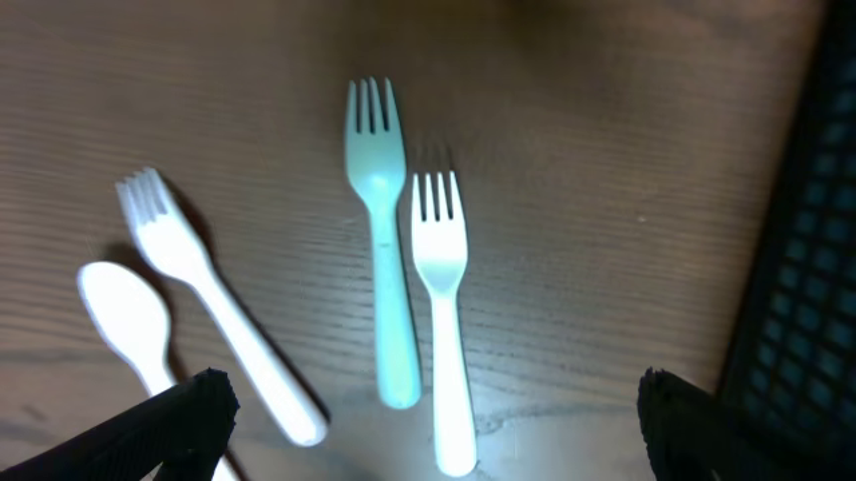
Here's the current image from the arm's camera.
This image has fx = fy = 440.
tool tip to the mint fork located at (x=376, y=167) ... 12.0 cm
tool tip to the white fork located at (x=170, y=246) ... 16.5 cm
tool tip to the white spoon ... 18.7 cm
